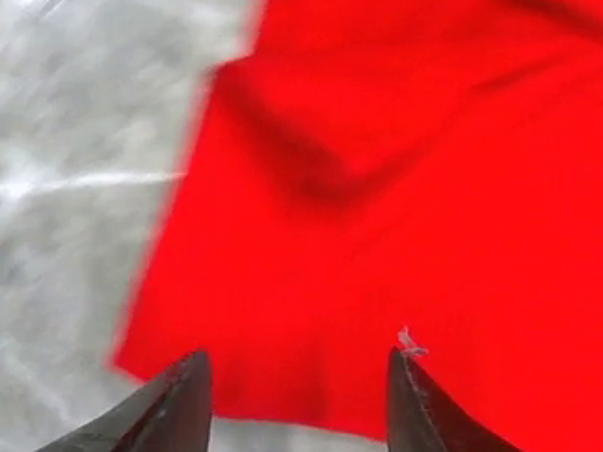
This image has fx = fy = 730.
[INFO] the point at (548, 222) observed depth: 8.2 inches.
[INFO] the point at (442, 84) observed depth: 7.9 inches.
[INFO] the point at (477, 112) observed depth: 8.0 inches.
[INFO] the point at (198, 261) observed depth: 7.9 inches.
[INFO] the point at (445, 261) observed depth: 8.1 inches.
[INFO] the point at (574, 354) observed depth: 8.5 inches.
